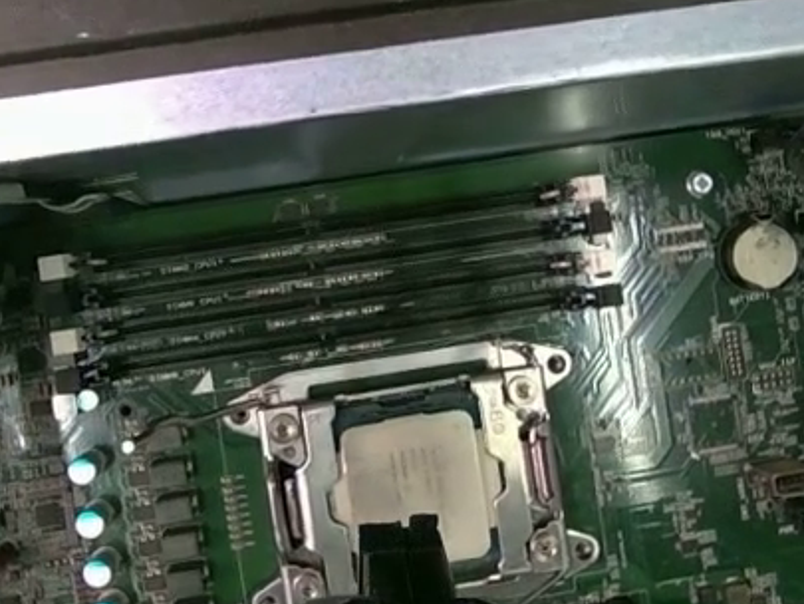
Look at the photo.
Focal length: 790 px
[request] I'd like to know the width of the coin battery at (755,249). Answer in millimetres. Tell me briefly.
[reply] The coin battery at (755,249) measures 23mm across.
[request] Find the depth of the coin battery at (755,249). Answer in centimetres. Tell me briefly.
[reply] In this image, the depth of the coin battery at (755,249) is roughly 23.2cm.
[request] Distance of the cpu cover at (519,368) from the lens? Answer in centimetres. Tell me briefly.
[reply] The depth of the cpu cover at (519,368) is 22.9cm.
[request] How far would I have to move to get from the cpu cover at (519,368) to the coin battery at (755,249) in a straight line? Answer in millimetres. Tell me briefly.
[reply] The straight-line distance between the cpu cover at (519,368) and the coin battery at (755,249) is 79mm.
